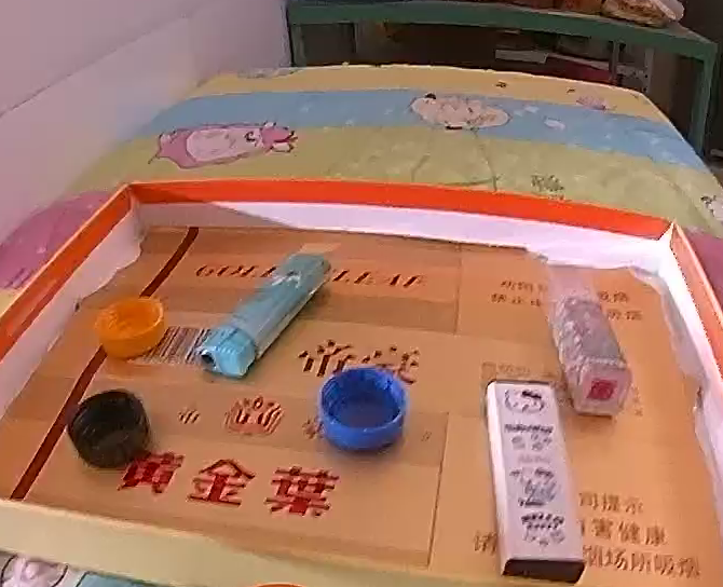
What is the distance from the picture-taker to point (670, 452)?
0.228m

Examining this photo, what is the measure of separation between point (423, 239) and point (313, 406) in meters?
0.144

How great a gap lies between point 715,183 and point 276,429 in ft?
1.388

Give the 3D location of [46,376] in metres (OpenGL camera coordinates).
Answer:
(-0.137, -0.031, -0.266)

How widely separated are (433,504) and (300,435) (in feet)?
0.182

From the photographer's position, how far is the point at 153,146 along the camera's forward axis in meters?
0.532

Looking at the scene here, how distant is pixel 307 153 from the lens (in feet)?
1.576

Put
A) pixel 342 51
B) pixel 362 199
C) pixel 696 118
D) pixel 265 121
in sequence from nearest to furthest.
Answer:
pixel 362 199 → pixel 265 121 → pixel 696 118 → pixel 342 51

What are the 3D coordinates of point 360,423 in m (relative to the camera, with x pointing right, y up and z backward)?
(0.000, -0.046, -0.233)

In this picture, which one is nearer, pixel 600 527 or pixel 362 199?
pixel 600 527

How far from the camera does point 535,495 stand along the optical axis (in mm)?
195

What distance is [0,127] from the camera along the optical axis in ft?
1.325

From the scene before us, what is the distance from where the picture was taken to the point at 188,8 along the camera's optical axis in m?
0.730

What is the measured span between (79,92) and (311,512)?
0.443m

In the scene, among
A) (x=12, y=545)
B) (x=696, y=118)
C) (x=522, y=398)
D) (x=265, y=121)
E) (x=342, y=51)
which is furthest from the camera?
(x=342, y=51)

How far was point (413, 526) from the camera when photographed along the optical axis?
20.0 centimetres

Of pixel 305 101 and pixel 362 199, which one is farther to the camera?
pixel 305 101

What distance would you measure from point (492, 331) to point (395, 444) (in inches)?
3.16

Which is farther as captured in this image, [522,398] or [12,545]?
[522,398]

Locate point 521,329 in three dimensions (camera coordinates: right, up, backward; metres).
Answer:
(0.071, -0.014, -0.288)

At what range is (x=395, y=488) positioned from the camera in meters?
0.213

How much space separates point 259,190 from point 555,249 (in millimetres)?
159

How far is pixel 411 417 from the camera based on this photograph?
0.240 m
